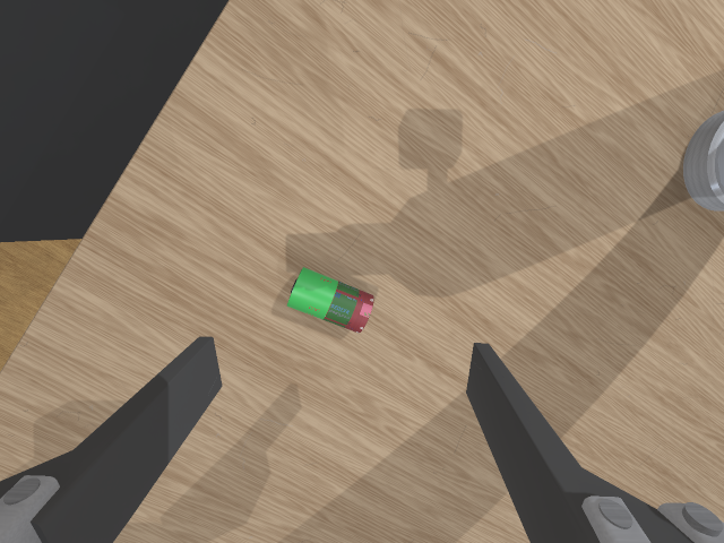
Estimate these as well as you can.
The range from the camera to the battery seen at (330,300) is 21 centimeters.
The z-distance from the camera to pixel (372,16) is 22 centimeters.
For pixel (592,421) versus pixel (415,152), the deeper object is pixel (592,421).
